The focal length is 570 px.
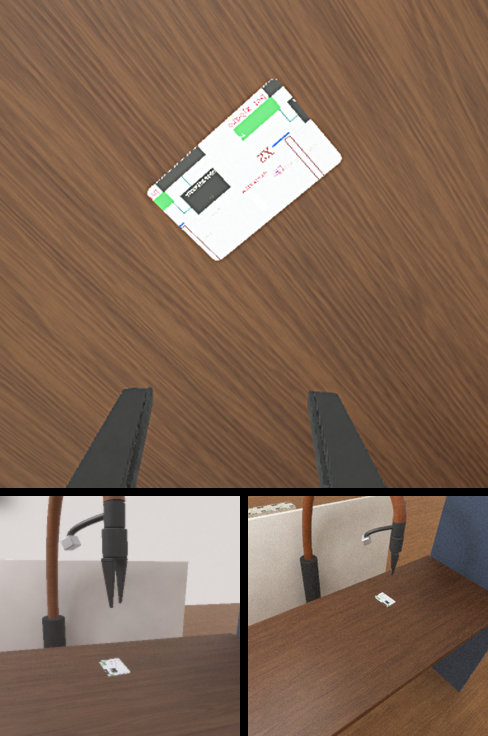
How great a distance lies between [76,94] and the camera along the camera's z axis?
268 millimetres

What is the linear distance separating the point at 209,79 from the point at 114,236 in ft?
0.313

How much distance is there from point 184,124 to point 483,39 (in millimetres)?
146

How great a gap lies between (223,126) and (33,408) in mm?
207

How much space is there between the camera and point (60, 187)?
0.942 ft

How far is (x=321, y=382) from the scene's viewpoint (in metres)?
0.350

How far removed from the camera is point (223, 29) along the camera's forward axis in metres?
0.259

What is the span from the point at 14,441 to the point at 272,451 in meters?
0.163

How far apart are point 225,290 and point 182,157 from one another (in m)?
0.080

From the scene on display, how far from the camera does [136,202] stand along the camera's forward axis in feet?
0.960

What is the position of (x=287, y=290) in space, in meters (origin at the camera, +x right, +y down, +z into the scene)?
(0.025, 0.026, 0.320)

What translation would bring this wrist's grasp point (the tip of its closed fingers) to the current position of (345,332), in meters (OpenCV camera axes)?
(0.063, 0.011, 0.181)

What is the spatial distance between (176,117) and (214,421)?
191 millimetres

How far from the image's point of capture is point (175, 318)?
12.75 inches

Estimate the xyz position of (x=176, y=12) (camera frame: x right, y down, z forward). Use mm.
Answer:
(-30, -103, 255)

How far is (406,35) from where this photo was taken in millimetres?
264

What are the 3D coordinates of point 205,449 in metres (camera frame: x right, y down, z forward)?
(-0.025, 0.132, 0.368)

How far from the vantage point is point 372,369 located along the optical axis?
34.7cm

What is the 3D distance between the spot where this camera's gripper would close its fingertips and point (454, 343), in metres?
0.230

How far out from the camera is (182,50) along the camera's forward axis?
10.31 inches
